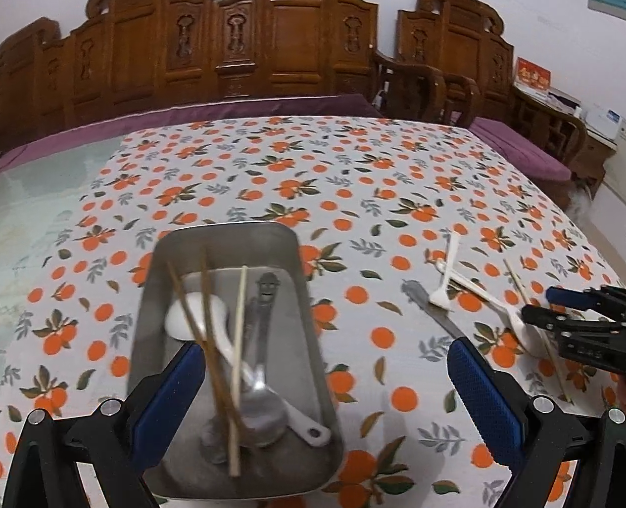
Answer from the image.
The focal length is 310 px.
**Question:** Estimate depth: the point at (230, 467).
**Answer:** approx. 137 millimetres

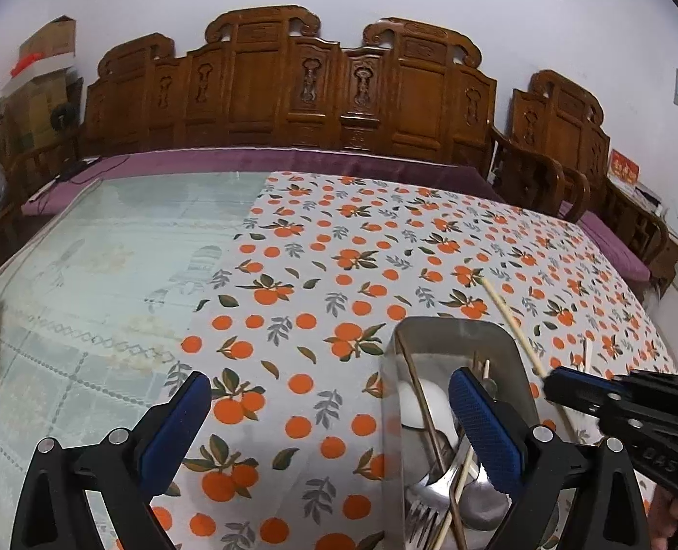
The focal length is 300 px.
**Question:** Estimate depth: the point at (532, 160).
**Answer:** approx. 788 millimetres

